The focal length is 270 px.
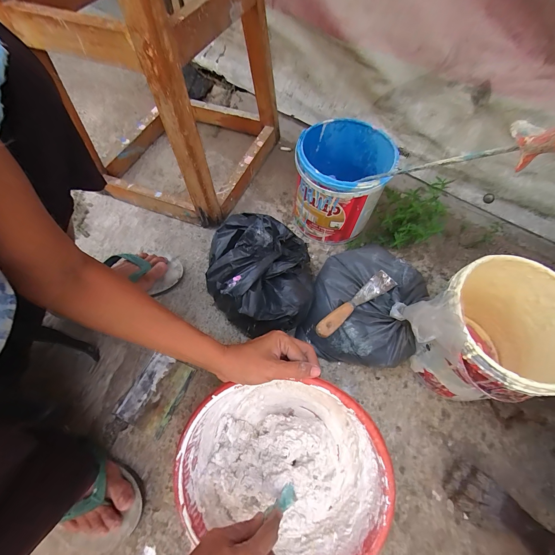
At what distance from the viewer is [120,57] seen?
0.38 metres

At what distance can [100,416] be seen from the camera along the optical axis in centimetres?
45.4

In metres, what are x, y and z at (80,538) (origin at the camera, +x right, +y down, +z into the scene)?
(-0.269, 0.356, 0.375)

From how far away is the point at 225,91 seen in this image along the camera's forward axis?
2.795ft

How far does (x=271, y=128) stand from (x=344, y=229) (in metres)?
0.36

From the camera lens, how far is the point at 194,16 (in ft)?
1.29

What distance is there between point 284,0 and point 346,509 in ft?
3.33

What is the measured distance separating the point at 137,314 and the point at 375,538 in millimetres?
380

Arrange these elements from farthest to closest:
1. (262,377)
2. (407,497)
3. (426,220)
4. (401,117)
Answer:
(401,117), (426,220), (407,497), (262,377)

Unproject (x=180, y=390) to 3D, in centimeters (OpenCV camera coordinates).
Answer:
(-16.8, 19.6, 47.7)

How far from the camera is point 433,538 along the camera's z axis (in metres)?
0.39

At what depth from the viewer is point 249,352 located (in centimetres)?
32.8

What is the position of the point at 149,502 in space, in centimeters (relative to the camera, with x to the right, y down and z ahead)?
(-18.8, 33.0, 40.4)

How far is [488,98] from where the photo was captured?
1.803 ft

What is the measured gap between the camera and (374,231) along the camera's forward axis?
62.4 cm

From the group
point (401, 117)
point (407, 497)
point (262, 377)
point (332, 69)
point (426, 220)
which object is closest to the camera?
point (262, 377)

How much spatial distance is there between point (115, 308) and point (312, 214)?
0.40 meters

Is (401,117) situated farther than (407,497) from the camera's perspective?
Yes

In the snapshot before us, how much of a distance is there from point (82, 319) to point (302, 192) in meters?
0.43

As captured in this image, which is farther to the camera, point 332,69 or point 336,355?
point 332,69

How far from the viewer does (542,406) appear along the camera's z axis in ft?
1.54

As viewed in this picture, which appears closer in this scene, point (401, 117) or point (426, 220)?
point (426, 220)

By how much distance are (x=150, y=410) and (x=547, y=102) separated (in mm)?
919
